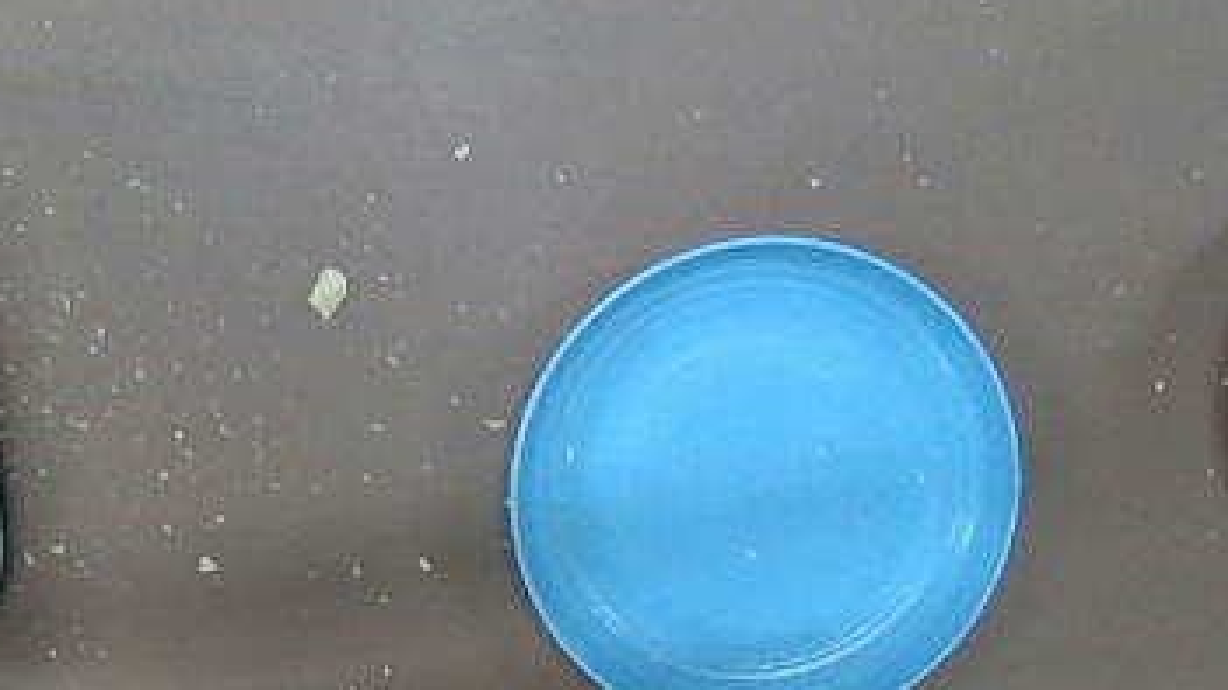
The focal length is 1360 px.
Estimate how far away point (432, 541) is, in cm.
55.4
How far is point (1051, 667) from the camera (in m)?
0.562
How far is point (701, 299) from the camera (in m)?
0.525
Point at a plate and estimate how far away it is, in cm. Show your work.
Position in the image: (764, 467)
Edge pixels: (512, 486), (1019, 486)
Size in pixels = 1019 − 512 = 507 px
Physical size ≈ 19.8 cm
Depth = focal length × physical size / size in pixels = 1360 × 19.8 / 507 = 53.1 cm
